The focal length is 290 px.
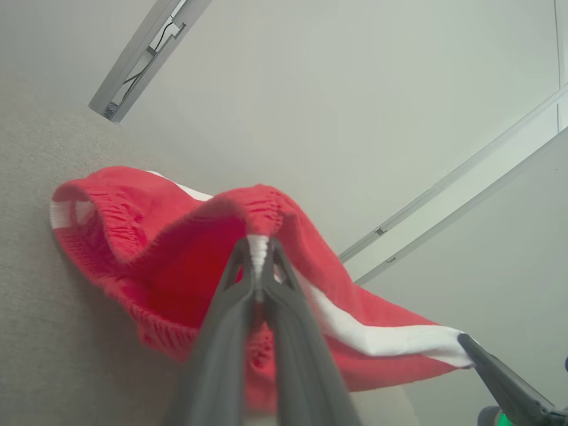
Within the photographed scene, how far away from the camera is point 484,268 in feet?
3.565

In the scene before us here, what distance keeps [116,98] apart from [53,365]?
601 millimetres

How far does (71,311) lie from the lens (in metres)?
0.164

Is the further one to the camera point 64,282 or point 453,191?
point 453,191

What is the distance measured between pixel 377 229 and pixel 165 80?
0.957 m

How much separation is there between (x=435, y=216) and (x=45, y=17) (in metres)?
1.284

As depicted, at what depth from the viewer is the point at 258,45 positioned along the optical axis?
2.015 ft

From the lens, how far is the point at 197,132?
27.53 inches

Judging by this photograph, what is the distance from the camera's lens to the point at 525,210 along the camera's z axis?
1.074 meters

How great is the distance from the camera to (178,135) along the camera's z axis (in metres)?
0.688

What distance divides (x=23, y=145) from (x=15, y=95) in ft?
0.257

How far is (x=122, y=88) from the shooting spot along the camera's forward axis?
22.86 inches

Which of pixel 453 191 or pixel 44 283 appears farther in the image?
pixel 453 191

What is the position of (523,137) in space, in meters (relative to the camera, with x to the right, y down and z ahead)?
(0.875, -0.276, 1.102)

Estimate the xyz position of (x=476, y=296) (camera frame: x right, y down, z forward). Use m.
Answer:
(0.682, 0.296, 1.086)

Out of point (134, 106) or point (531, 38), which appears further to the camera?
point (531, 38)

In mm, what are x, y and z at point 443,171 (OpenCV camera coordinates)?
(584, -151, 1112)

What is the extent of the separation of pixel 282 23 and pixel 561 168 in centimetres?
110.3

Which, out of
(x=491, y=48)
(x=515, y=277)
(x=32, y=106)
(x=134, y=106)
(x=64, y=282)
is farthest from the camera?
(x=515, y=277)

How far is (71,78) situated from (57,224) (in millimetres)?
510

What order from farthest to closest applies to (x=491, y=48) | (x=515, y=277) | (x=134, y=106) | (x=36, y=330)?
(x=515, y=277)
(x=491, y=48)
(x=134, y=106)
(x=36, y=330)

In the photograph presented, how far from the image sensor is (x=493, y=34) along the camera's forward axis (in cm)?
78.0

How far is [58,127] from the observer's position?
0.264 meters
